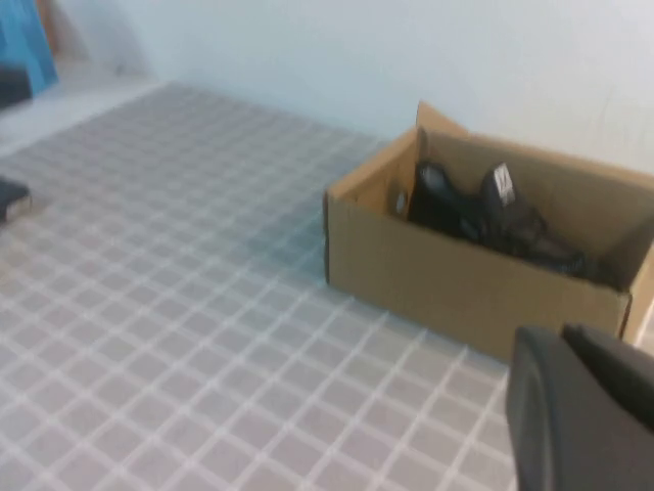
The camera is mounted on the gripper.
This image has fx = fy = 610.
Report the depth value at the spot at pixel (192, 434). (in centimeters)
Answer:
56.4 cm
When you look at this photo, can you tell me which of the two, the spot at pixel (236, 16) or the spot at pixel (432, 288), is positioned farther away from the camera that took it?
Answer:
the spot at pixel (236, 16)
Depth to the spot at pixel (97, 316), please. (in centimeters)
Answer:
69.8 cm
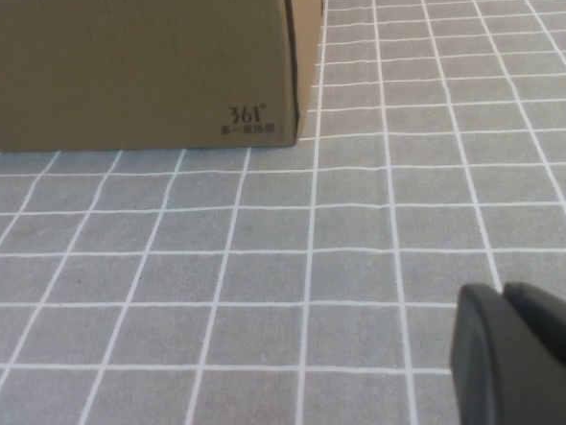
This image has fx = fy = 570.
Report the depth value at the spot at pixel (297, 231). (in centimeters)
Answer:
34.1 cm
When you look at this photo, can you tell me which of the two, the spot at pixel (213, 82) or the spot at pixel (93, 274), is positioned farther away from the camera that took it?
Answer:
the spot at pixel (213, 82)
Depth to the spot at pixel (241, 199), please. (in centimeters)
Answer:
36.9 cm
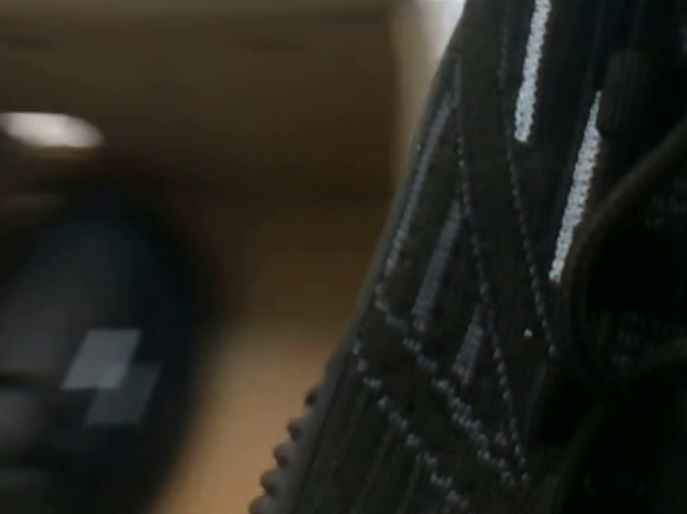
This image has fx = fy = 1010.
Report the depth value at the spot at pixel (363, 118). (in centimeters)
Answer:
36.4 cm
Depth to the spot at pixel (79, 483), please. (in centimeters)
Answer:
32.5 cm
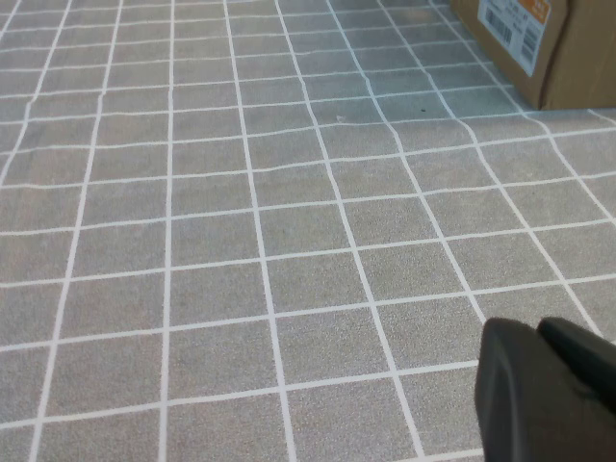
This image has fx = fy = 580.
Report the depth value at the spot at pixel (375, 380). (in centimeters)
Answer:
24.8 cm
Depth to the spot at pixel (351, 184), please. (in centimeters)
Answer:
34.6 cm
